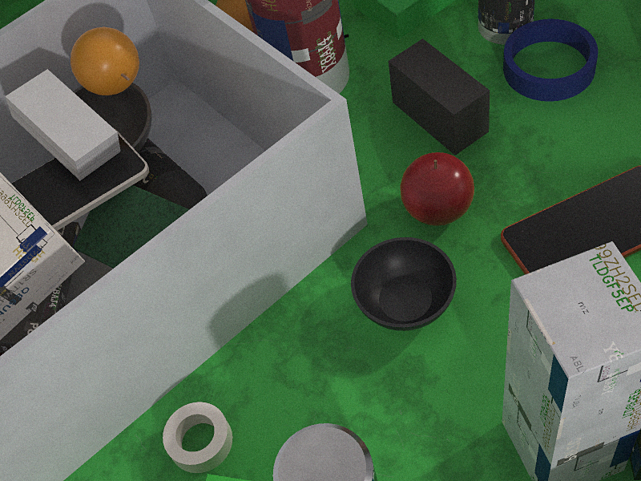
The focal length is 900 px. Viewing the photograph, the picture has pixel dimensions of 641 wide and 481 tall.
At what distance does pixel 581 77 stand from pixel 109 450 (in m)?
0.555

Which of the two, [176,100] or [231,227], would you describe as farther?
[176,100]

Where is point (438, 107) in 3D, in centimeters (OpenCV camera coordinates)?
(11.0, -12.3, 83.4)

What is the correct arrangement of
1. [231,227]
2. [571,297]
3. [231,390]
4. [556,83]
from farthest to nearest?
[556,83], [231,390], [231,227], [571,297]

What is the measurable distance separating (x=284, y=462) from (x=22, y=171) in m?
0.470

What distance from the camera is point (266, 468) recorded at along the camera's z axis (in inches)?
28.15

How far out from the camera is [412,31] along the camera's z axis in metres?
0.968

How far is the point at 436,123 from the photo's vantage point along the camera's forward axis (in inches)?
33.76

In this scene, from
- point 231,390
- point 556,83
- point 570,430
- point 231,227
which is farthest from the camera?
point 556,83

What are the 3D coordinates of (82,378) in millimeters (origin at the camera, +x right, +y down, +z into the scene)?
(-178, 103, 671)

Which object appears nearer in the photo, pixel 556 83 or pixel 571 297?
pixel 571 297

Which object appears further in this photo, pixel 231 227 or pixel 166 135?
pixel 166 135

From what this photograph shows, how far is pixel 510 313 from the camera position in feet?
1.841

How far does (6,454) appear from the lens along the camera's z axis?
0.661 m

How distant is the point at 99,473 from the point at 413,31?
55.4cm

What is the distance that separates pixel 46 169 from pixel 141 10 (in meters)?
0.204

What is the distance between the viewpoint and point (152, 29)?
910mm

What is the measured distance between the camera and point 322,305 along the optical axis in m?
0.792

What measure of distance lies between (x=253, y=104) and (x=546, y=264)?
0.996ft

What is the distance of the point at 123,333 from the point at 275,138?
0.266m

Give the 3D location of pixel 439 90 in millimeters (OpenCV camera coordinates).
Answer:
(111, -139, 836)

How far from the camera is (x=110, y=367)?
688mm

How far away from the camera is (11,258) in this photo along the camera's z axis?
0.651 m
